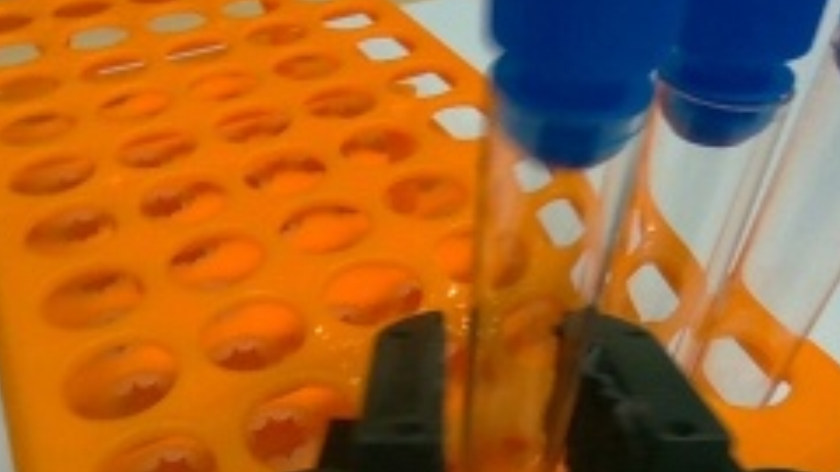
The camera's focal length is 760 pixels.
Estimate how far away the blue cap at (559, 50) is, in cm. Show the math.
Actual size ≈ 1.1 cm
Opposite edges: (502, 50), (663, 50)
Size in the image = 663 - 502 = 161 px
Distance from the camera = focal length · actual size / size in the image = 760 · 1.1 / 161 = 5.2 cm
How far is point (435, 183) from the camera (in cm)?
16.4
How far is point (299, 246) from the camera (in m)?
0.150
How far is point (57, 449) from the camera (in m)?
0.114
